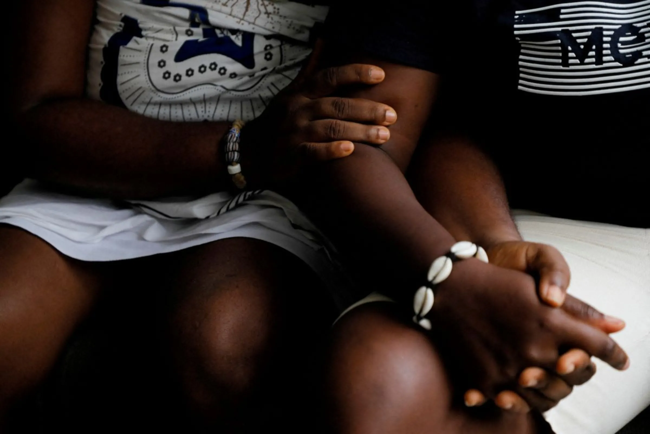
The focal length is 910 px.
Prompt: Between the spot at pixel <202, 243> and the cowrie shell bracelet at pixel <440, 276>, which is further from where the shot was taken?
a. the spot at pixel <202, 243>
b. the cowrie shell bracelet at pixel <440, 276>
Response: a

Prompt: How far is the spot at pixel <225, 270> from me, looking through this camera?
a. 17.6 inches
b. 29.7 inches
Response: b

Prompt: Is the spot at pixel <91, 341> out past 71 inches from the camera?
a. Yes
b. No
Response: b

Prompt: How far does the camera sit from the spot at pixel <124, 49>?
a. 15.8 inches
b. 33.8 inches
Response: b

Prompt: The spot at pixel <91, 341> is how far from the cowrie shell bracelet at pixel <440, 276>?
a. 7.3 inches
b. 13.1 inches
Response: b

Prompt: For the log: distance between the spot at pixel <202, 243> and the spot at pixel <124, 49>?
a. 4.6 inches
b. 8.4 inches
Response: b

